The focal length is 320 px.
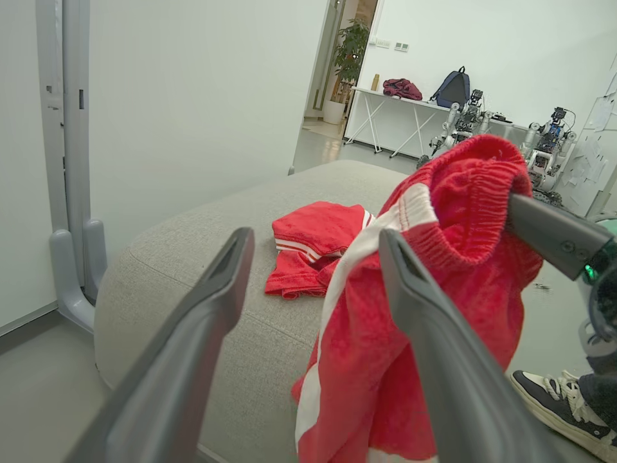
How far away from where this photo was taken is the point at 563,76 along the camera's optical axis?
3.105 meters

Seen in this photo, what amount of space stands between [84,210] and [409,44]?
417.1cm

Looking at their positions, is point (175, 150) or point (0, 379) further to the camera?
point (175, 150)

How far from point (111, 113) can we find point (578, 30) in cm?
426.4

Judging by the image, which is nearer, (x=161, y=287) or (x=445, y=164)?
(x=445, y=164)

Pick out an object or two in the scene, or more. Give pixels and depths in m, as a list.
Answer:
- white wall (538, 51): 3.145 m

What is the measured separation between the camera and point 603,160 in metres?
2.584

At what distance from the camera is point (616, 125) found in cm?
249.7

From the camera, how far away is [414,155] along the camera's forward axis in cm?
407.8

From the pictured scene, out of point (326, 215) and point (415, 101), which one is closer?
point (326, 215)

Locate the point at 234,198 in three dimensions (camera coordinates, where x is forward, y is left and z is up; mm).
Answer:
(621, 146, 67)

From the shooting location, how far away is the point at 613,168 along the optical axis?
94.24 inches

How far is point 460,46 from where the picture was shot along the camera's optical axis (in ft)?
11.390

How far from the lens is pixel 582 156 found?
2.983 m

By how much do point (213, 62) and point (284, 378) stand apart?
2.535ft

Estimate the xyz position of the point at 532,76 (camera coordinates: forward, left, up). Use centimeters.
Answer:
(324.0, -241.0, 166.9)

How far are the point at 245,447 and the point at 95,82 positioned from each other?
639 mm

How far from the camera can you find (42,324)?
65.2 centimetres
